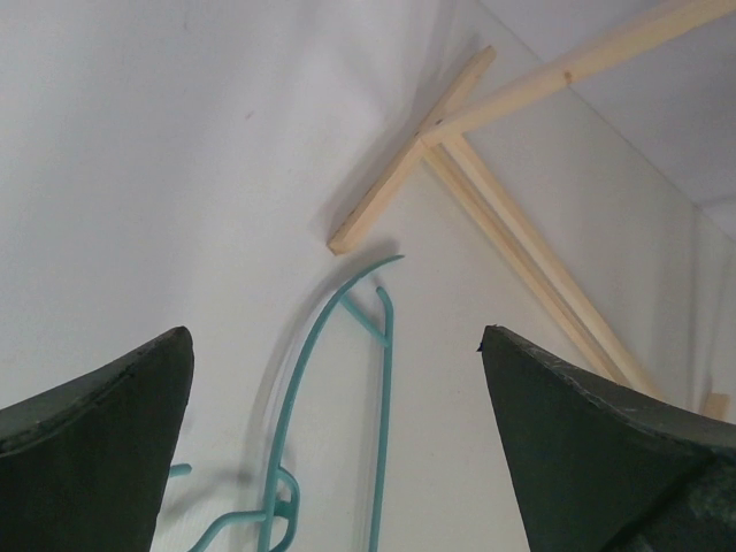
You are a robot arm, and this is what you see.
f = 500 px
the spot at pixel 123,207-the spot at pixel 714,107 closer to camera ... the spot at pixel 123,207
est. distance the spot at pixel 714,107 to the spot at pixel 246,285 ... 57.2 centimeters
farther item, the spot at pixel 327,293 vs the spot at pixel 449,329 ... the spot at pixel 449,329
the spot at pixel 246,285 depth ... 34.5 centimeters
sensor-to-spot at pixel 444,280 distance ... 45.3 centimeters
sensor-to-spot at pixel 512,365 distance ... 12.6 centimeters
